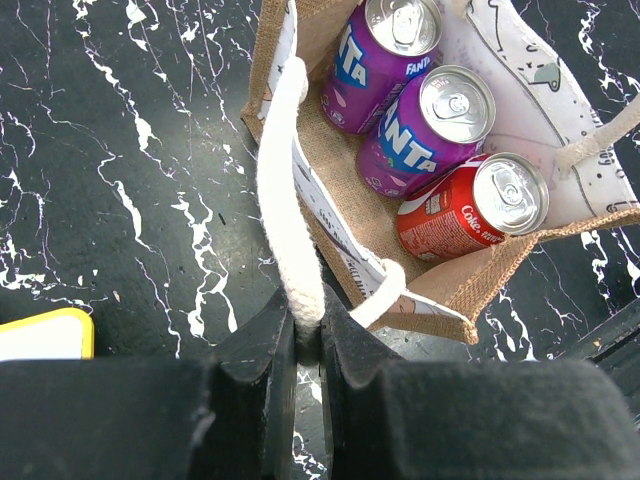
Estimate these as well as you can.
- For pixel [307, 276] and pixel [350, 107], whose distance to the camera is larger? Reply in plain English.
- Of pixel [307, 276] and pixel [350, 107], the one with the larger depth is pixel [350, 107].
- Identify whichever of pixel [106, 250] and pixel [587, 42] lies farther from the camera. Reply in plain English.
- Comparing pixel [587, 42] and pixel [106, 250], the more distant object is pixel [587, 42].
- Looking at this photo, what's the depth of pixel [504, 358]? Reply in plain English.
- The camera is separated from pixel [504, 358] by 35.1cm.
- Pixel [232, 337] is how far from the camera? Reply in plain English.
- The distance from the camera to pixel [232, 337] is 9.3cm.
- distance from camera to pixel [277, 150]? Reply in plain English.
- The distance from the camera to pixel [277, 150] is 11.3cm.
